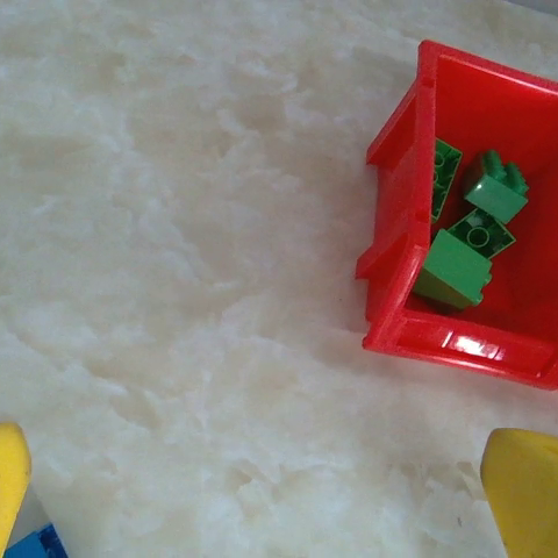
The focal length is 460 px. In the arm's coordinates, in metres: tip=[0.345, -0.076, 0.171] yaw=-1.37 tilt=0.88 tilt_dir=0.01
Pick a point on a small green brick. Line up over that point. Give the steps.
Small green brick: pixel (449, 156)
Going straight down, the gripper lands at: (185, 466)
Error right in the picture ~ 0.167 m
Error up in the picture ~ 0.201 m
Picture right, in the arm's axes = (cos(yaw), sin(yaw)) = (cos(-1.37), sin(-1.37)) = (0.199, -0.980)
Picture up, in the arm's axes = (-sin(yaw), cos(yaw)) = (0.980, 0.199)
Move = error right * picture right + error up * picture up = 0.167 * (0.199, -0.980) + 0.201 * (0.980, 0.199) = (0.230, -0.124) m
Target = tip + move = (0.345, -0.076) + (0.230, -0.124) = (0.575, -0.200) m
Length of the move = sqrt(0.230**2 + (-0.124)**2) = 0.261 m
Lined up before moving (within 0.02 m)? 0.261 >= 0.02, so no
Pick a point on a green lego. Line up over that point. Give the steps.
Green lego: pixel (453, 273)
Going straight down, the gripper lands at: (185, 466)
Error right in the picture ~ 0.146 m
Error up in the picture ~ 0.105 m
Picture right, in the arm's axes = (cos(yaw), sin(yaw)) = (cos(-1.37), sin(-1.37)) = (0.199, -0.980)
Picture up, in the arm's axes = (-sin(yaw), cos(yaw)) = (0.980, 0.199)
Move = error right * picture right + error up * picture up = 0.146 * (0.199, -0.980) + 0.105 * (0.980, 0.199) = (0.132, -0.122) m
Target = tip + move = (0.345, -0.076) + (0.132, -0.122) = (0.477, -0.198) m
Length of the move = sqrt(0.132**2 + (-0.122)**2) = 0.180 m
Lined up before moving (within 0.02 m)? 0.180 >= 0.02, so no
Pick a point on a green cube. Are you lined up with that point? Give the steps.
Green cube: pixel (495, 186)
Going straight down, the gripper lands at: (185, 466)
Error right in the picture ~ 0.174 m
Error up in the picture ~ 0.159 m
Picture right, in the arm's axes = (cos(yaw), sin(yaw)) = (cos(-1.37), sin(-1.37)) = (0.199, -0.980)
Picture up, in the arm's axes = (-sin(yaw), cos(yaw)) = (0.980, 0.199)
Move = error right * picture right + error up * picture up = 0.174 * (0.199, -0.980) + 0.159 * (0.980, 0.199) = (0.190, -0.139) m
Target = tip + move = (0.345, -0.076) + (0.190, -0.139) = (0.535, -0.215) m
Length of the move = sqrt(0.190**2 + (-0.139)**2) = 0.235 m
Lined up (within 0.02 m)? 0.235 >= 0.02, so no
